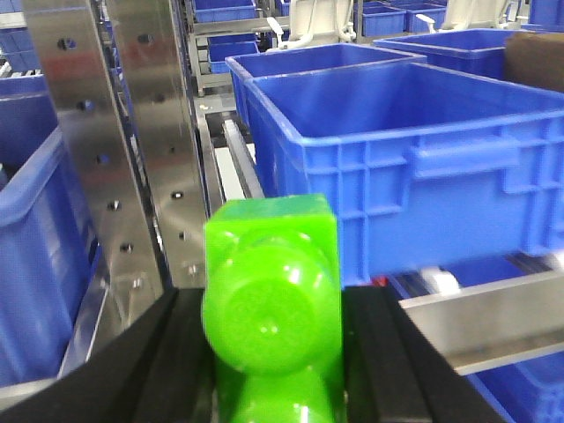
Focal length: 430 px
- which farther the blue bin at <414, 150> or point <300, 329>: the blue bin at <414, 150>
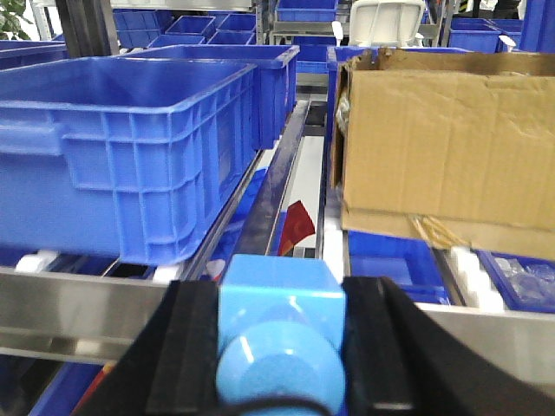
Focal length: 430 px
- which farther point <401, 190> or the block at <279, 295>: point <401, 190>
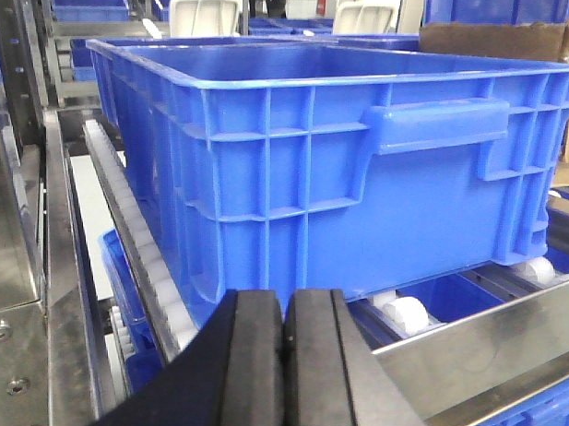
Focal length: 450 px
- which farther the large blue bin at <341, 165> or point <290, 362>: the large blue bin at <341, 165>
